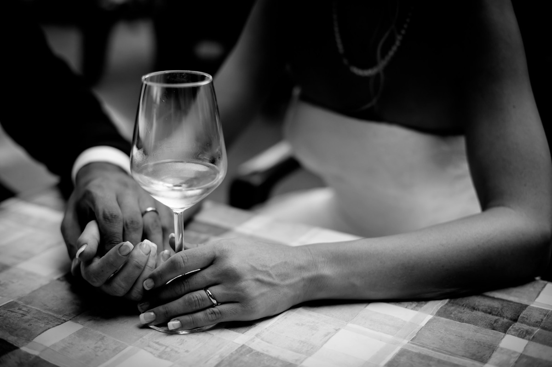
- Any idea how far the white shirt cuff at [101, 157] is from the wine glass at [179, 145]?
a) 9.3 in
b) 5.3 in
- a
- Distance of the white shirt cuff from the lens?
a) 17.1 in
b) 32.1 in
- b
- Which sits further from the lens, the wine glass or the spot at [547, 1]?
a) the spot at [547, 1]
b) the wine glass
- a
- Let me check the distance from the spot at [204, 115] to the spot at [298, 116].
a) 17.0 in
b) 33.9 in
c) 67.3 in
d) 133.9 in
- a
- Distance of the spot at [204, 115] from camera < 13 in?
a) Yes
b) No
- b
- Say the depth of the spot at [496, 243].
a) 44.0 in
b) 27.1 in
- b
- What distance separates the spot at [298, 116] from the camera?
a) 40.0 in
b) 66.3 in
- a
